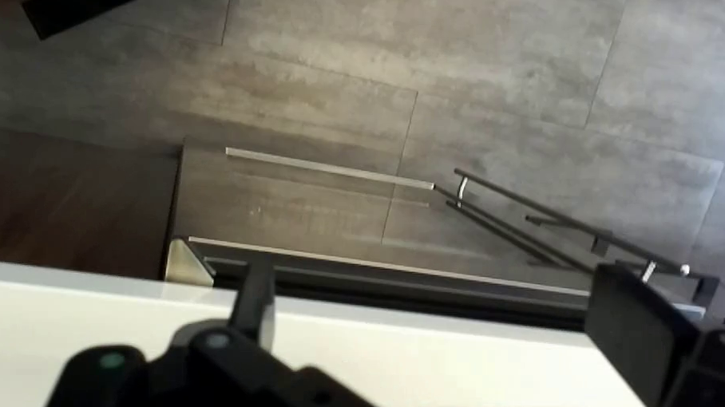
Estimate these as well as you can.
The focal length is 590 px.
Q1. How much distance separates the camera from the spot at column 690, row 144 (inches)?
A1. 60.8 inches

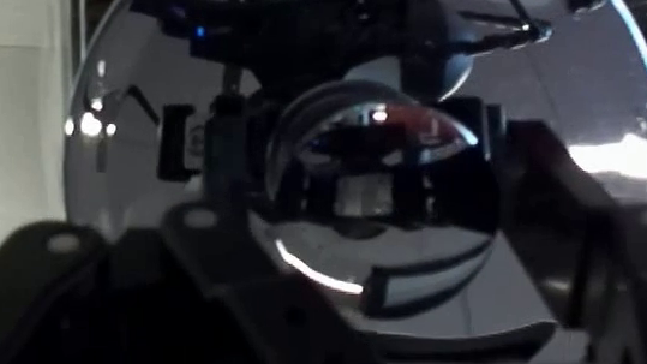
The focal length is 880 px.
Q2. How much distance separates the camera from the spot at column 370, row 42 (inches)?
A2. 6.9 inches

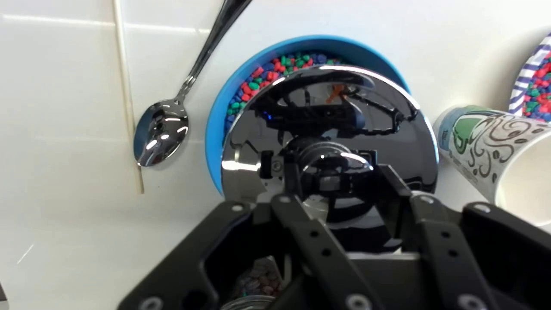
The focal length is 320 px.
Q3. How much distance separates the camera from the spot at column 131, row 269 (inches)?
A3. 14.6 inches

